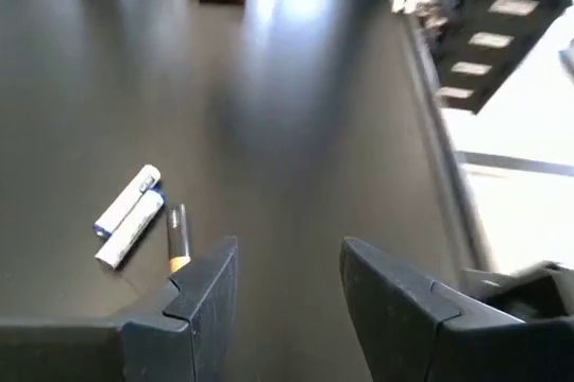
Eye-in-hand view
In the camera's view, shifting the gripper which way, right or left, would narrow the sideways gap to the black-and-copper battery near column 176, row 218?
Left.

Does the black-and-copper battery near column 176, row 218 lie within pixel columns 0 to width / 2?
Yes.

